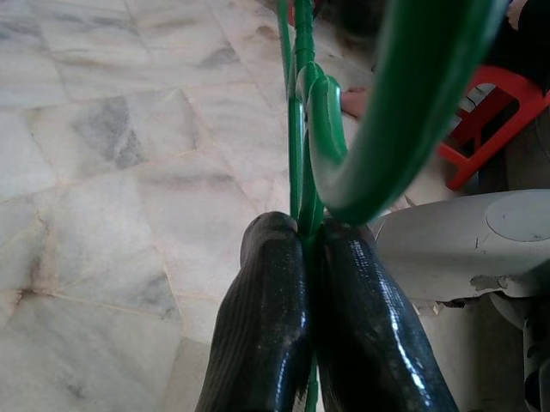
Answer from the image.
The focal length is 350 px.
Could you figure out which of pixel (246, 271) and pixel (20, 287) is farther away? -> pixel (20, 287)
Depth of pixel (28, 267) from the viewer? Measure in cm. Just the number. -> 71.3
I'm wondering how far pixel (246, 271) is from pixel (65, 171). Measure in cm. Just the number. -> 93.4
